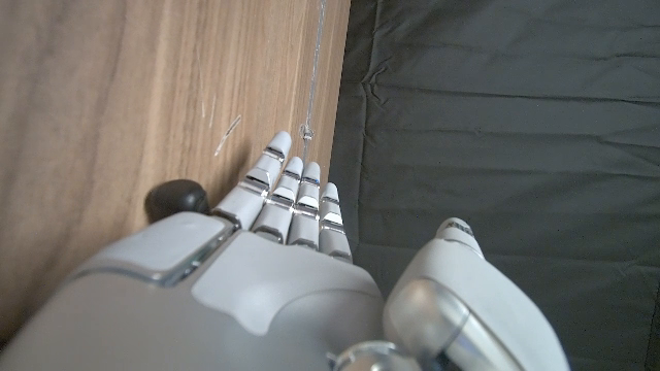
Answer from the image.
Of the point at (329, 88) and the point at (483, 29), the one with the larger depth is the point at (483, 29).
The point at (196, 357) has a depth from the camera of 4.5 cm.
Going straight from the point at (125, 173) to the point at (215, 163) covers 5.7 cm.
